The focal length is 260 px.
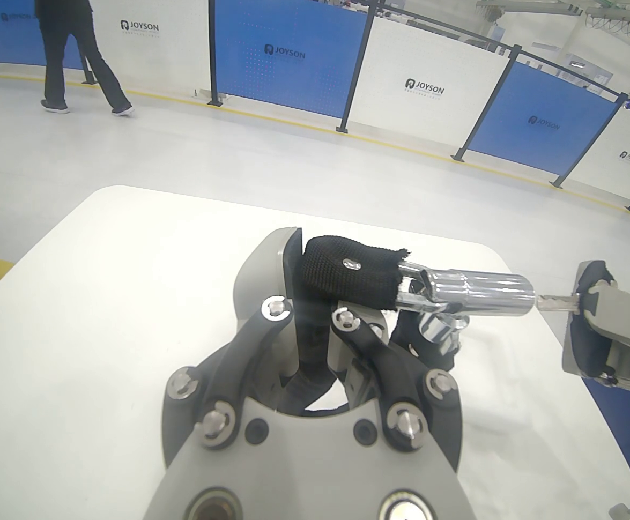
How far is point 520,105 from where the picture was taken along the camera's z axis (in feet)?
8.65

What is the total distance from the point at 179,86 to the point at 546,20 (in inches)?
178.16

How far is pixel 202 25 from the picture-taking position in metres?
2.36

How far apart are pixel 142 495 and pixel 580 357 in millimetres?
372

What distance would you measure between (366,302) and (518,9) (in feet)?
15.67

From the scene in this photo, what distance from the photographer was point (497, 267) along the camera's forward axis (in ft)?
2.12

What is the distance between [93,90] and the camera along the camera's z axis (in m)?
2.56

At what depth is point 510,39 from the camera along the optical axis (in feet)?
9.52

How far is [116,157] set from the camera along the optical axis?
174.0 cm

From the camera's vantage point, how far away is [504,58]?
2.38 m

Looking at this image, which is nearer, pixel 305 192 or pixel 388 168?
pixel 305 192

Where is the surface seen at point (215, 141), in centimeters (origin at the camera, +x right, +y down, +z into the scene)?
(-88.8, -105.6, 222.9)

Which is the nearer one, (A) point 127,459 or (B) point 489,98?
(A) point 127,459

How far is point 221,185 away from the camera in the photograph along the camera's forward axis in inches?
70.21

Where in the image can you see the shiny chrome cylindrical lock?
(478, 292)

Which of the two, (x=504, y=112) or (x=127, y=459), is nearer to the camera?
(x=127, y=459)

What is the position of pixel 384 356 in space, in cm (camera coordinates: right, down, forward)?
(2.3, 3.1, 8.3)

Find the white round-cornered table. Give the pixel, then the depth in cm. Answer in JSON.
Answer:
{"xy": [115, 292], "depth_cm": 39.0}

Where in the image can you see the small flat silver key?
(554, 304)

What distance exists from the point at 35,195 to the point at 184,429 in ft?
6.67
